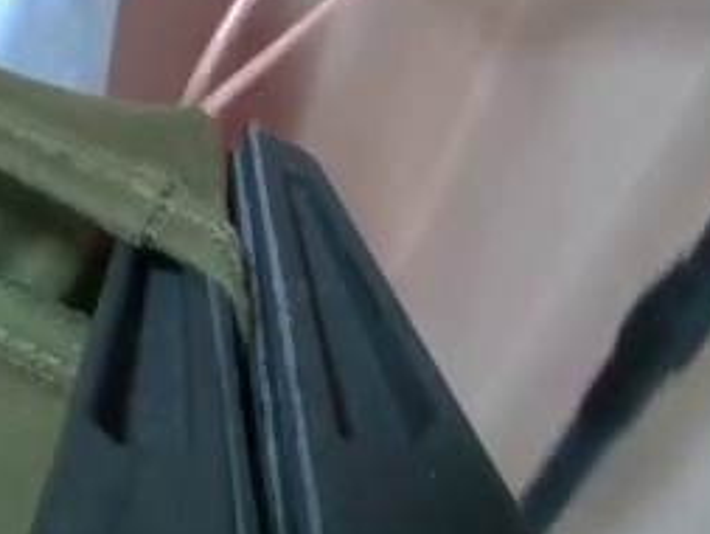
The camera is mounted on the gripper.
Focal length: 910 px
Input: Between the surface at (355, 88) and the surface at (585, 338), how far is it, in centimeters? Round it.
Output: Looks like 22 centimeters.
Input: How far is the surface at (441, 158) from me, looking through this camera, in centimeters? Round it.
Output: Somewhere near 62 centimeters.
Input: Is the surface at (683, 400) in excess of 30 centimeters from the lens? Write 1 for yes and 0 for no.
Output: 1
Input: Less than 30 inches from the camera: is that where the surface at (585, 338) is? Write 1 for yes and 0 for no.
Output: 1
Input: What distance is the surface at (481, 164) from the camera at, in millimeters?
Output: I'd say 613 millimeters.
